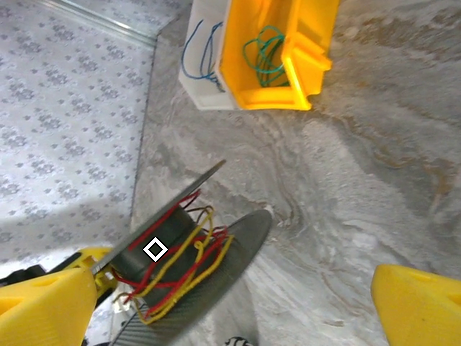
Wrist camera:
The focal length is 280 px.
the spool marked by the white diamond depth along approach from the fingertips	4.0 in
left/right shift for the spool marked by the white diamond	left: 2.3 in
